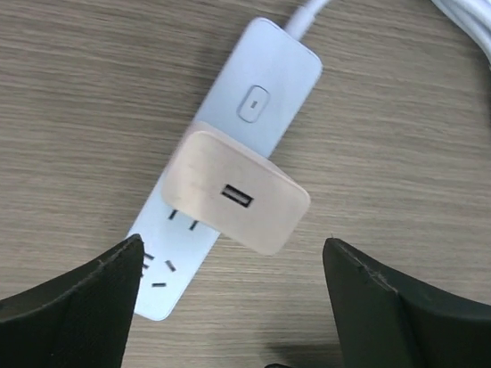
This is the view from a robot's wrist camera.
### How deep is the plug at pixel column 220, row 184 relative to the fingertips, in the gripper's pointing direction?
Something like 0.013 m.

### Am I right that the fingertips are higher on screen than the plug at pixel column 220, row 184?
No.

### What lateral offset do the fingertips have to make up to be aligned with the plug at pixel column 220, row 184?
That's 0.006 m left.

